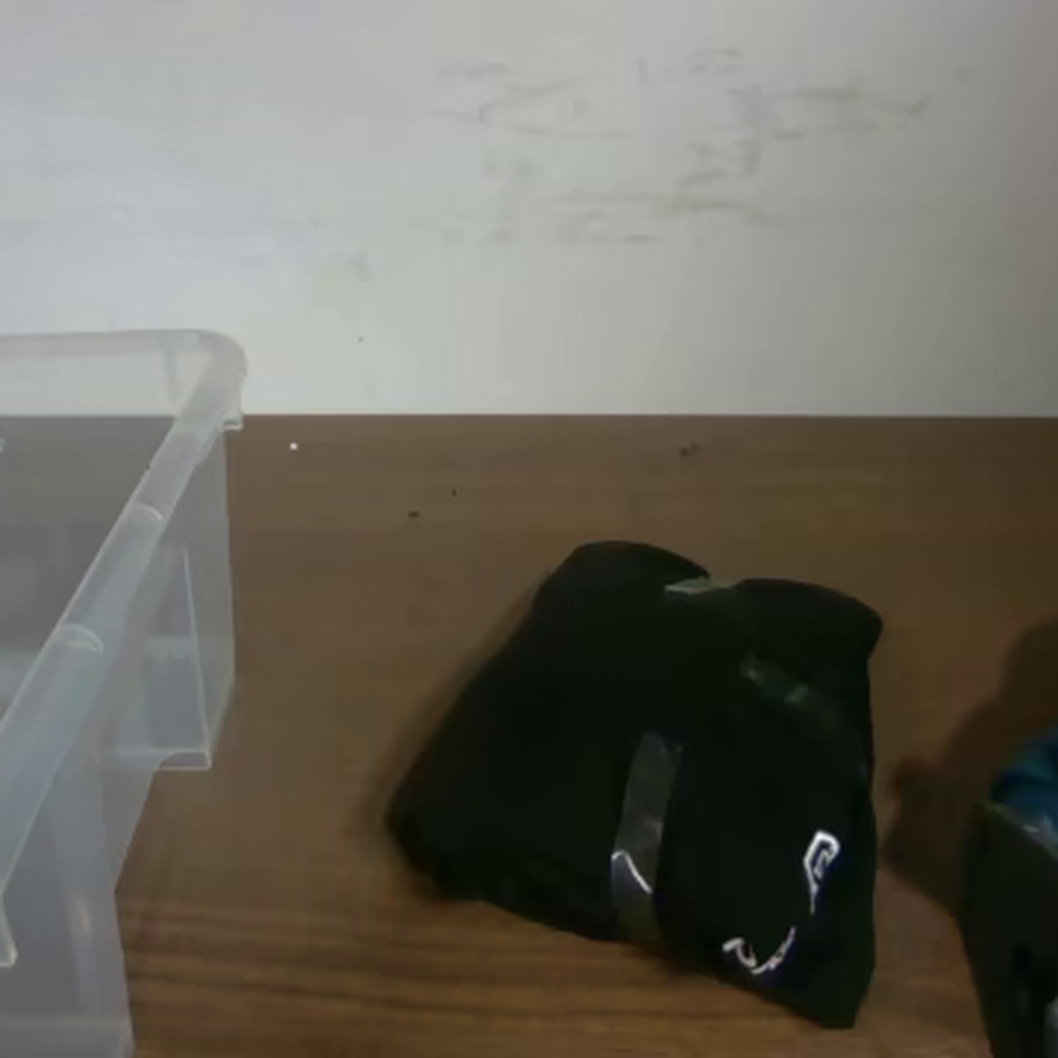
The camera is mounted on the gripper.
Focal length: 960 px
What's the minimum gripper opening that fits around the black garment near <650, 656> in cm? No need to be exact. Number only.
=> 13
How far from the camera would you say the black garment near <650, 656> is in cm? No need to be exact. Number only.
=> 31
